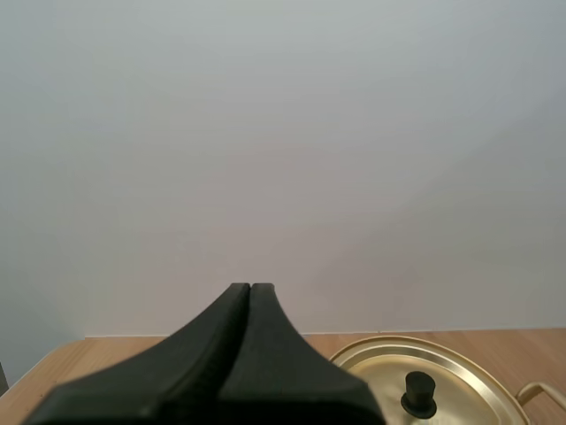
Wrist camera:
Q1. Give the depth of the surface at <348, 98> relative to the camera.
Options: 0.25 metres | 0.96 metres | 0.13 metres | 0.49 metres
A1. 0.49 metres

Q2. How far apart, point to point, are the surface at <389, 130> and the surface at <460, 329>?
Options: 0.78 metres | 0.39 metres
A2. 0.39 metres

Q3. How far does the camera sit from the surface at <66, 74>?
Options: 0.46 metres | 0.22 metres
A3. 0.46 metres

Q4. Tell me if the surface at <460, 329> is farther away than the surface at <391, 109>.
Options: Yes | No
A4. Yes

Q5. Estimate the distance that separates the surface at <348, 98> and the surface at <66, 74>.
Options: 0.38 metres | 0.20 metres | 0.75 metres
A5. 0.38 metres

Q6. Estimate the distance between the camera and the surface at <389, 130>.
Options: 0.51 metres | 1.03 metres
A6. 0.51 metres

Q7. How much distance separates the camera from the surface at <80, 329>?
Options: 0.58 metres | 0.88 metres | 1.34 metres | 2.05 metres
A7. 0.58 metres

